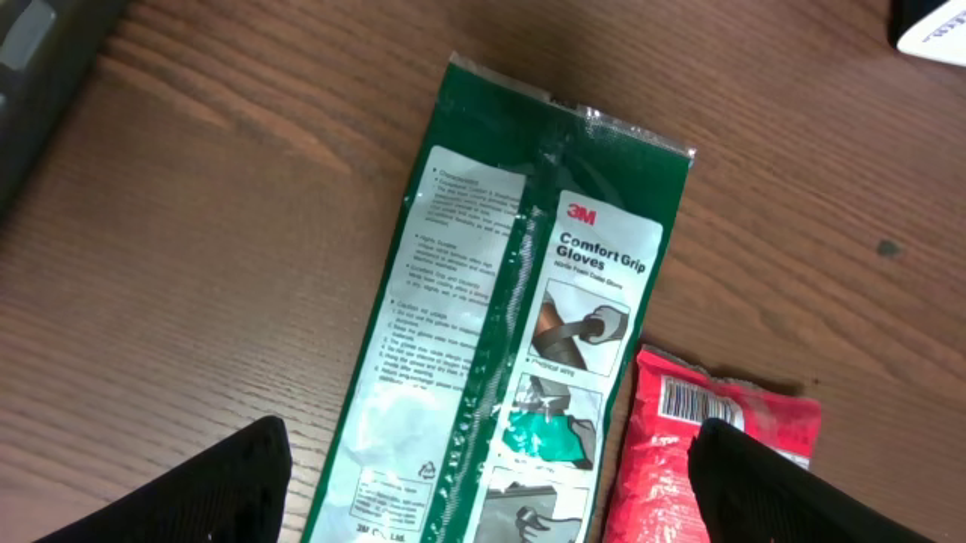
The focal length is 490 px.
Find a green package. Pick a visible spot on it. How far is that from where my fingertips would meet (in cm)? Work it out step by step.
Where the fingertips would meet: pixel (482, 446), depth: about 9.5 cm
Green package: pixel (541, 198), depth: about 24.7 cm
Forward = object depth - fingertip depth = 24.7 - 9.5 = 15.2 cm
Right of the fingertips: about 2.8 cm
Down from the fingertips: about -7.1 cm
Total distance = sqrt(forward^2 + right^2 + down^2) = sqrt(15.2^2 + 2.8^2 + (-7.1)^2) = 17.0 cm
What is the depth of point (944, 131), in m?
0.315
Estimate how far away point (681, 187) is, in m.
0.266
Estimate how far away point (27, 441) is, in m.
0.214
